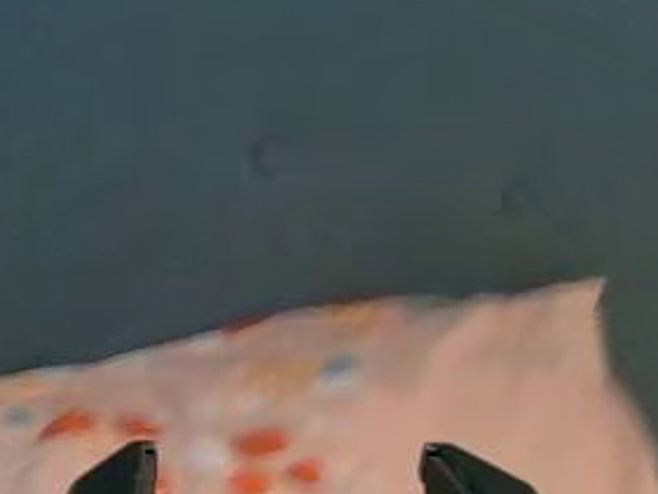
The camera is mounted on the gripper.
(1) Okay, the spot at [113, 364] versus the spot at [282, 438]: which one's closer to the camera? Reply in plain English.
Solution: The spot at [282, 438].
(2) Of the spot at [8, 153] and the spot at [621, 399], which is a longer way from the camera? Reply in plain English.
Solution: I'd go with the spot at [621, 399].
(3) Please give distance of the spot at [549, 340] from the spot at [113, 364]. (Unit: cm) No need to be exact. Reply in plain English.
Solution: Around 31 centimeters.
